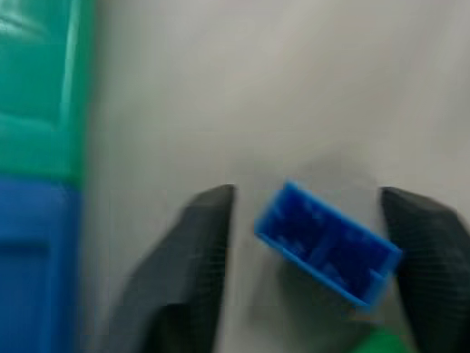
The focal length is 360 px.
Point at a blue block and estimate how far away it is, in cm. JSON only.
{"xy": [352, 260], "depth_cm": 8.9}
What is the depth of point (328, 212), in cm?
9.1
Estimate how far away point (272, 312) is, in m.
0.100
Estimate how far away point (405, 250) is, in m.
0.086
